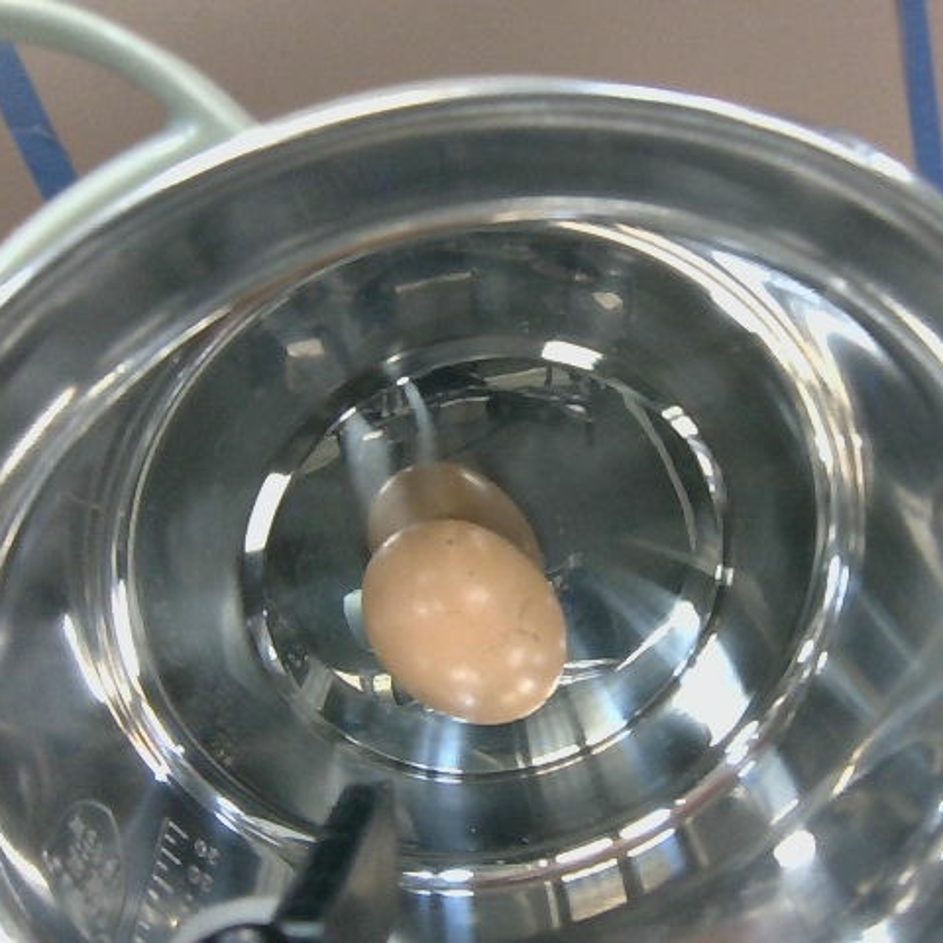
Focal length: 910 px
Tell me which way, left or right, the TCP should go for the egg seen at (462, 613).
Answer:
left
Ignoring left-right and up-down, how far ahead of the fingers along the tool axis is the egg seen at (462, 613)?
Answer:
2.4 inches
